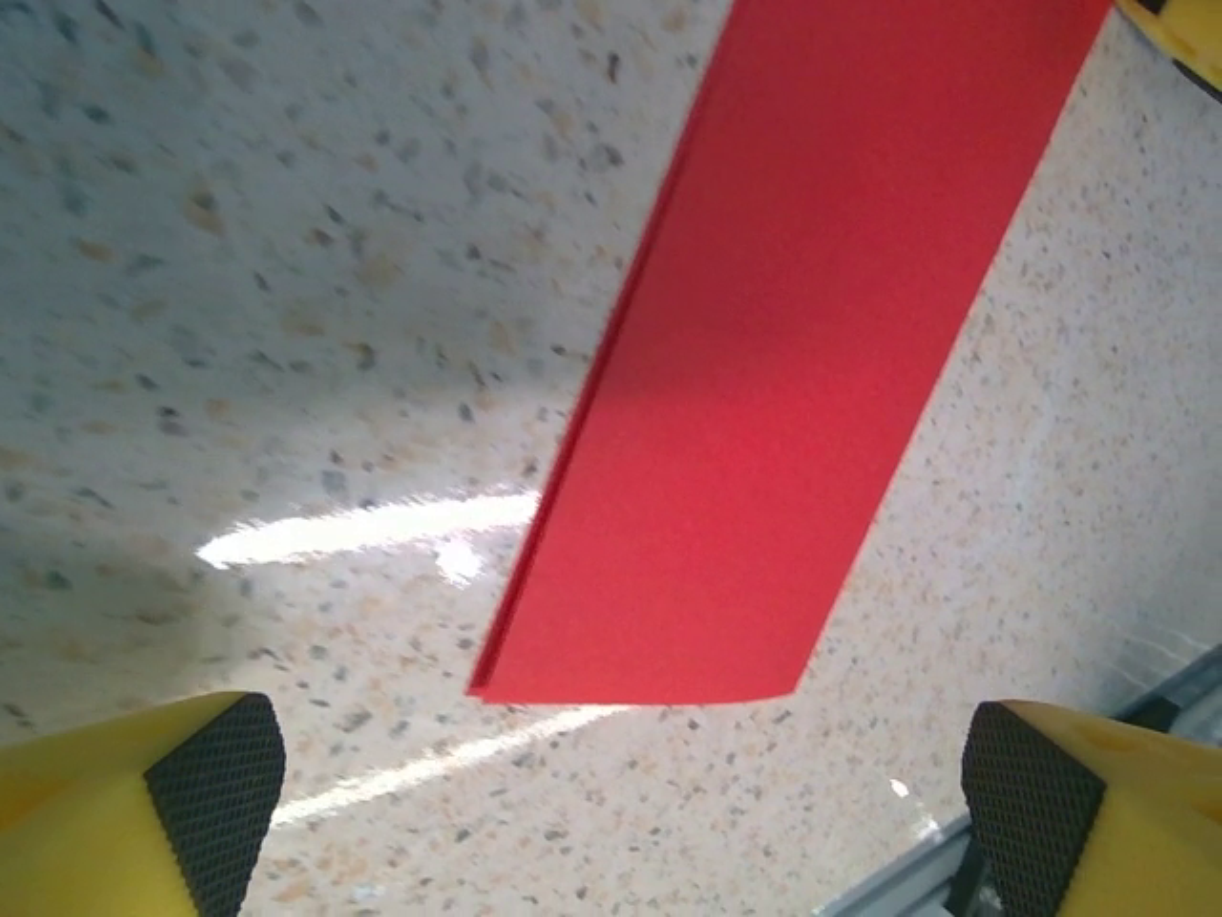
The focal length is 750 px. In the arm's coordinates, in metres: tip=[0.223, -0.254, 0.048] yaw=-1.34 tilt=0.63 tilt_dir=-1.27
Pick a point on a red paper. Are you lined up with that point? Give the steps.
Red paper: pixel (863, 142)
Where the gripper would land if it went straight down: (480, 585)
Gap right in the image ≈ 0.081 m
Gap up in the image ≈ 0.066 m
Image right, in the arm's axes = (cos(yaw), sin(yaw)) = (cos(-1.34), sin(-1.34)) = (0.229, -0.973)
Image up, in the arm's axes = (-sin(yaw), cos(yaw)) = (0.973, 0.229)
Move = gap right * image right + gap up * image up = 0.081 * (0.229, -0.973) + 0.066 * (0.973, 0.229) = (0.083, -0.064) m
Target = tip + move = (0.223, -0.254) + (0.083, -0.064) = (0.306, -0.318) m
Distance to move = sqrt(0.083^2 + (-0.064)^2) = 0.105 m
Lined up (within 0.02 m)? 0.105 >= 0.02, so no
